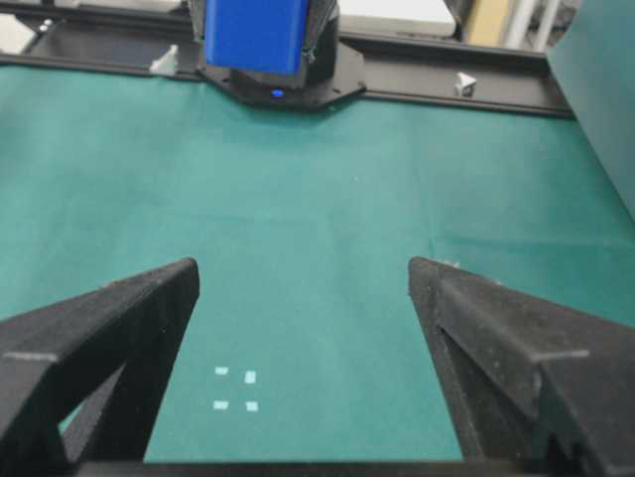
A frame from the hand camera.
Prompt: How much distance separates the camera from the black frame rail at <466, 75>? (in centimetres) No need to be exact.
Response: 79 cm

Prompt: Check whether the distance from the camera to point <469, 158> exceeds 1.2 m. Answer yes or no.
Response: no

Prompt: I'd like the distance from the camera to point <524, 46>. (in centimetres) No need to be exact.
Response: 181 cm

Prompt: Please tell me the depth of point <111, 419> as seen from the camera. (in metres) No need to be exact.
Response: 0.12 m

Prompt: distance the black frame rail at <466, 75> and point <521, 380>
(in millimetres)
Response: 755 mm

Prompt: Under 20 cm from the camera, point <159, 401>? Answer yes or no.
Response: yes

